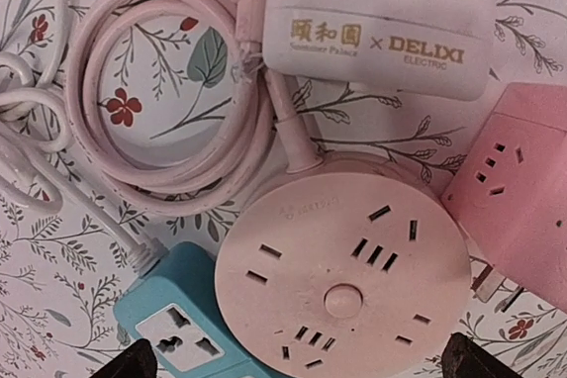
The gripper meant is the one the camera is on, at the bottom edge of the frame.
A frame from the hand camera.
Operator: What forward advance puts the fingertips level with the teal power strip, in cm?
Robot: 3.0 centimetres
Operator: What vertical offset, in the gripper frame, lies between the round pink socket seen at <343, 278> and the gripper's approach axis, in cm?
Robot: up: 0.7 centimetres
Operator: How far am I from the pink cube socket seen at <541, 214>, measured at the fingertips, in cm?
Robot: 8.1 centimetres
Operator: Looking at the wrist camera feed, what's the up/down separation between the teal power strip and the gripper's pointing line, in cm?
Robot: down: 4.5 centimetres
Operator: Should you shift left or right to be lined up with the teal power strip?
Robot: left
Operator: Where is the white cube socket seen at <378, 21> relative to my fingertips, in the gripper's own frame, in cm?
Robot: right: 1.7 centimetres / up: 9.2 centimetres / forward: 1.2 centimetres
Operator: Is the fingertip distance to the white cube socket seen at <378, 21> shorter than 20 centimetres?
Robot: yes
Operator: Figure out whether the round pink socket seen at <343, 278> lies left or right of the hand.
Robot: right
